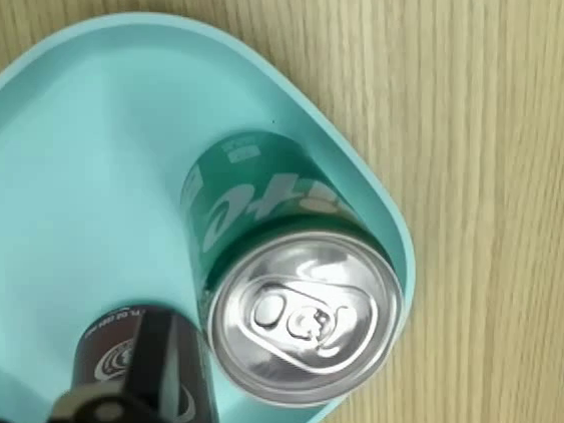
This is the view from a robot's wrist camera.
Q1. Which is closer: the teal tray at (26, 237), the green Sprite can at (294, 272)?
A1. The green Sprite can.

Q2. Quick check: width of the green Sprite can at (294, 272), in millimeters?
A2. 50 millimeters.

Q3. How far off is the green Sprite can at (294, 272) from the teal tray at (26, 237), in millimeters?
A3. 140 millimeters.

